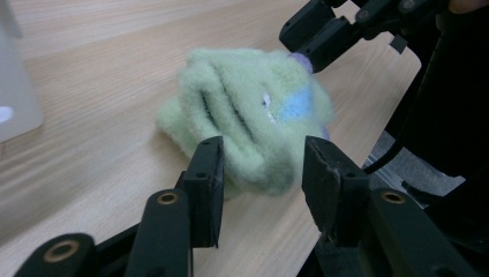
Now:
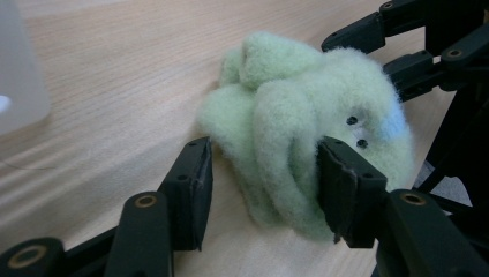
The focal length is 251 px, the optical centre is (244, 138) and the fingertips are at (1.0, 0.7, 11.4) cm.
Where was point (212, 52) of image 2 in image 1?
[174, 71]
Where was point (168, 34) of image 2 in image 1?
[137, 60]
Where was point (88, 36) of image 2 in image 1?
[72, 67]
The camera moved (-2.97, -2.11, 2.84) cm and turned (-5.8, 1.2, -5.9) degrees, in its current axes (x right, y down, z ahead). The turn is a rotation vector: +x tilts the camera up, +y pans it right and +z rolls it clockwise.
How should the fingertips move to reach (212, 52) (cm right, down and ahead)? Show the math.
In image 1: (174, 71)
Lens distortion: small
Corrected for the turn = (174, 71) rotated by (5.8, -1.2, 5.9) degrees = (175, 35)
Parallax in x = 175 - 212 = -37 px
Pixels from centre = 175 - 244 = -69 px
Depth = (focal length × move right - pixels from centre × move ahead) / parallax = (251 × (-2.97) - (-69) × 2.84) / (-37) = (-745.47 - (-195.96)) / (-37) = -549.51 / (-37) = 14.9 cm
Right of the camera = (x - centre x) × depth / focal length = (212 - 244) × 14.9 / 251 = -1.9 cm
Down from the camera = (y - centre y) × depth / focal length = (52 - 138) × 14.9 / 251 = -5.1 cm
Offset = (right, down, depth) - fingertips = (-1.9, -5.1, 14.9) - (1.0, 0.7, 11.4) = (-2.9, -5.8, 3.5) cm
Would the fingertips close on that exact spot? no
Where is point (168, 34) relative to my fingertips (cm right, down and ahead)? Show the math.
In image 1: (137, 60)
Lens distortion: small
Corrected for the turn = (137, 60) rotated by (5.8, -1.2, 5.9) degrees = (137, 19)
Parallax in x = 137 - 168 = -31 px
Pixels from centre = 137 - 244 = -107 px
Depth = (focal length × move right - pixels from centre × move ahead) / parallax = (251 × (-2.97) - (-107) × 2.84) / (-31) = (-745.47 - (-303.88)) / (-31) = -441.59 / (-31) = 14.2 cm
Right of the camera = (x - centre x) × depth / focal length = (168 - 244) × 14.2 / 251 = -4.3 cm
Down from the camera = (y - centre y) × depth / focal length = (34 - 138) × 14.2 / 251 = -5.9 cm
Offset = (right, down, depth) - fingertips = (-4.3, -5.9, 14.2) - (1.0, 0.7, 11.4) = (-5.3, -6.6, 2.8) cm
Would the fingertips close on that exact spot? no
